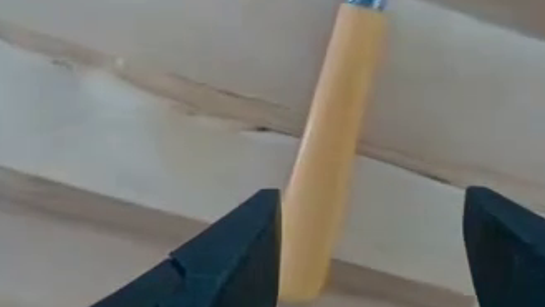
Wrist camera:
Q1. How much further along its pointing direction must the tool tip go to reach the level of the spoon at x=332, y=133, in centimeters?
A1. 6.5 centimeters

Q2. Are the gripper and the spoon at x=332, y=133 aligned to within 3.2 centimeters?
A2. Yes

